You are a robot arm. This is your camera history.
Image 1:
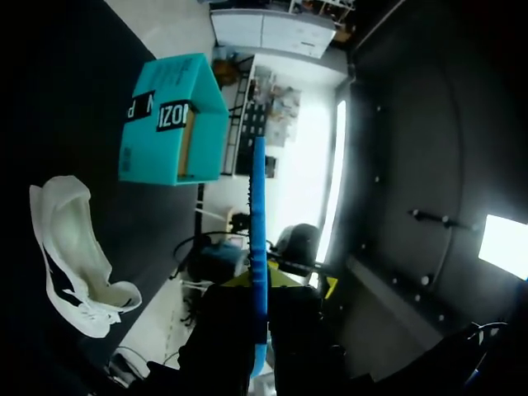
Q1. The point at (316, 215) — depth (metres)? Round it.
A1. approx. 3.4 m

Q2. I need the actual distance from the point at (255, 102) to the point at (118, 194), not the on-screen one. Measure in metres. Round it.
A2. approx. 3.0 m

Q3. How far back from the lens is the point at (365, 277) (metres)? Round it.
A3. approx. 2.3 m

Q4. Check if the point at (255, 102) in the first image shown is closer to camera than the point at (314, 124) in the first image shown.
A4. yes

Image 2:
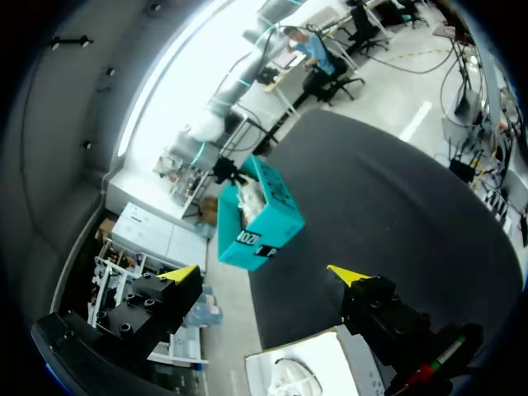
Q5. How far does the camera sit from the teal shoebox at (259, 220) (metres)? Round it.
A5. approx. 0.5 m

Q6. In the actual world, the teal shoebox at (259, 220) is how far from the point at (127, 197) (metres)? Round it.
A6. approx. 3.5 m

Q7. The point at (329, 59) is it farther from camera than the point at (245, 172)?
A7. yes

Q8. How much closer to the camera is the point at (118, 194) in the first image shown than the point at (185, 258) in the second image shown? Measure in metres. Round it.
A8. 2.5 m

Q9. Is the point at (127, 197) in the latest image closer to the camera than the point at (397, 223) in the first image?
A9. no

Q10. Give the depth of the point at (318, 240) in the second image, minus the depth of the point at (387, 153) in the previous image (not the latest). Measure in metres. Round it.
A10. -2.0 m

